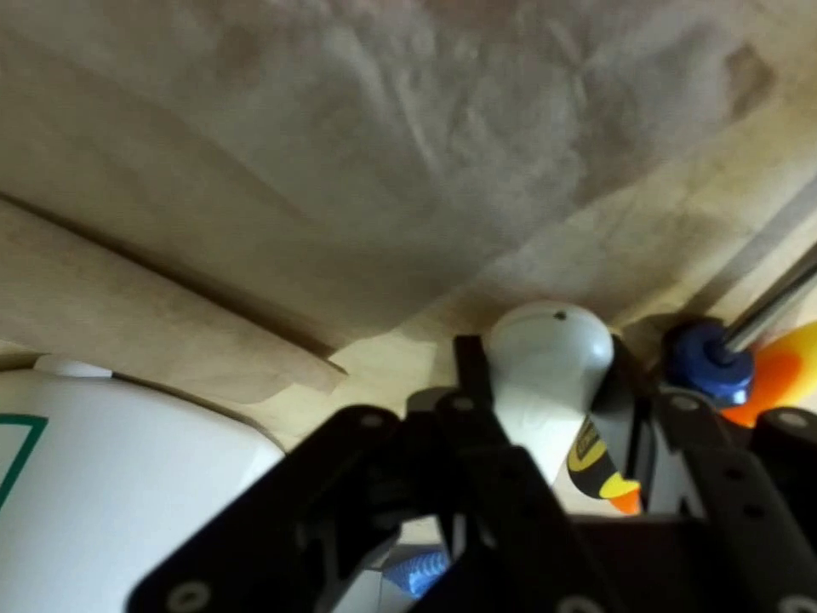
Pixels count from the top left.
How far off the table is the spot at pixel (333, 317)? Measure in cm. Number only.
0.0
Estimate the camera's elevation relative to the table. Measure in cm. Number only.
8.5
